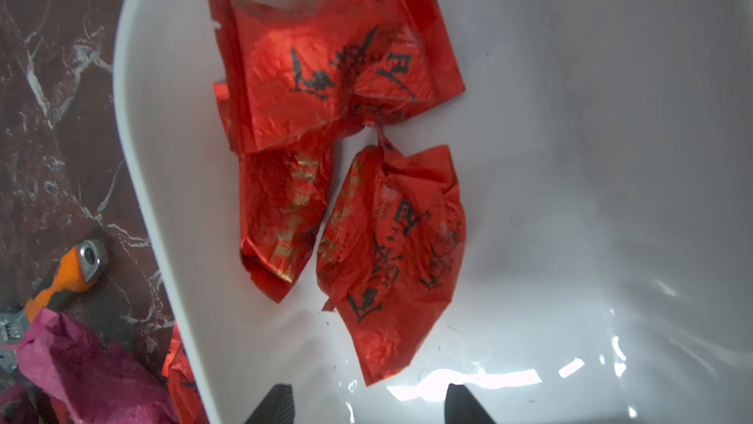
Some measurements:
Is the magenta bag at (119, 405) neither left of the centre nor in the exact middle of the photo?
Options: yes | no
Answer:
no
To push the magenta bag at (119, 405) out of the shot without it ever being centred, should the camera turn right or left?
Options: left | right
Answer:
right
